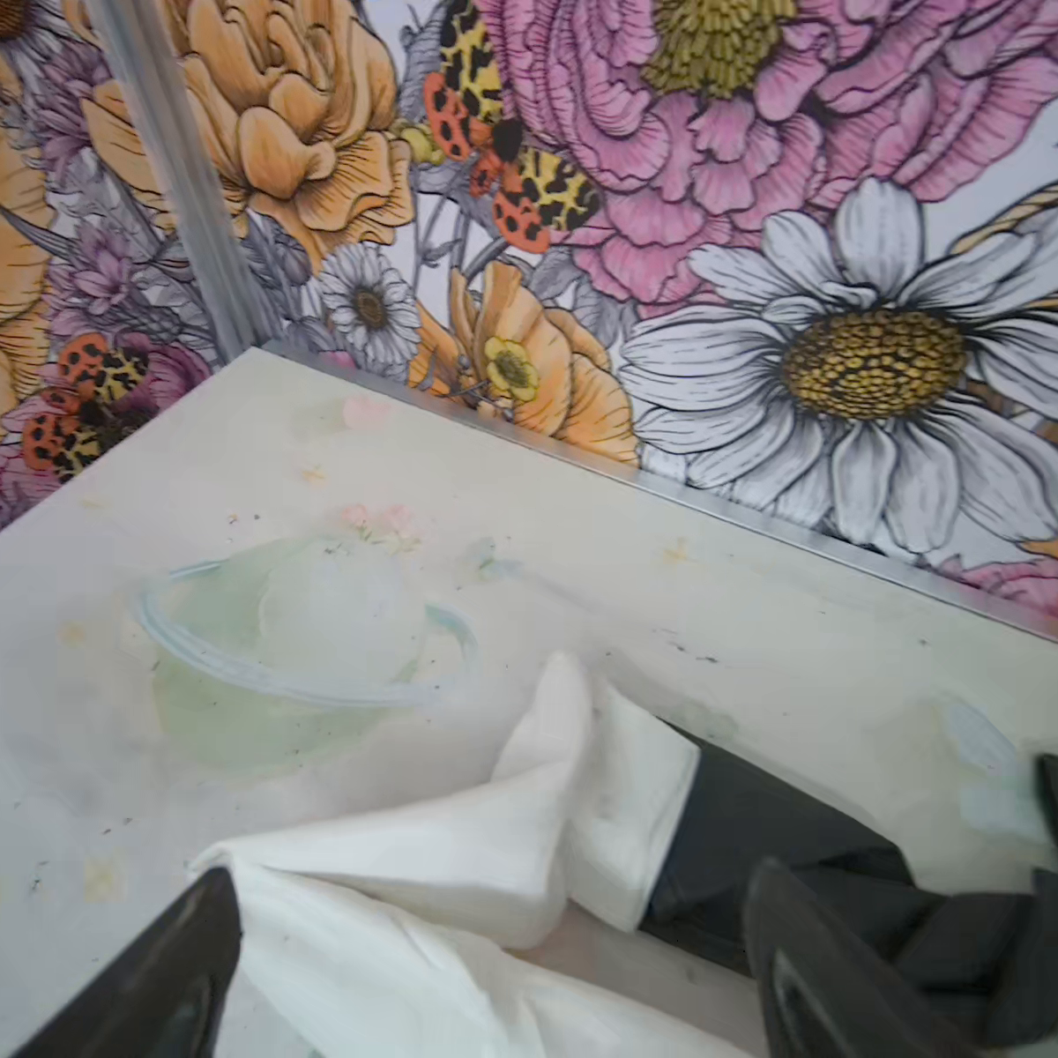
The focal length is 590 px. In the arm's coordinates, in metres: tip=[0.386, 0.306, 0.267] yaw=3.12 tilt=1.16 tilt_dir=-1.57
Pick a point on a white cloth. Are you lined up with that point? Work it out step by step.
White cloth: pixel (387, 905)
Going straight down, the gripper lands at: (507, 1006)
Error right in the picture ≈ -0.046 m
Error up in the picture ≈ 0.031 m
Picture right, in the arm's axes = (cos(yaw), sin(yaw)) = (cos(3.12), sin(3.12)) = (-1.000, 0.022)
Picture up, in the arm's axes = (-sin(yaw), cos(yaw)) = (-0.022, -1.000)
Move = error right × picture right + error up × picture up = -0.046 × (-1.000, 0.022) + 0.031 × (-0.022, -1.000) = (0.045, -0.032) m
Target = tip + move = (0.386, 0.306) + (0.045, -0.032) = (0.431, 0.274) m
Length of the move = √(0.045² + (-0.032)²) = 0.055 m
Lined up (within 0.02 m)? 0.055 ≥ 0.02, so no
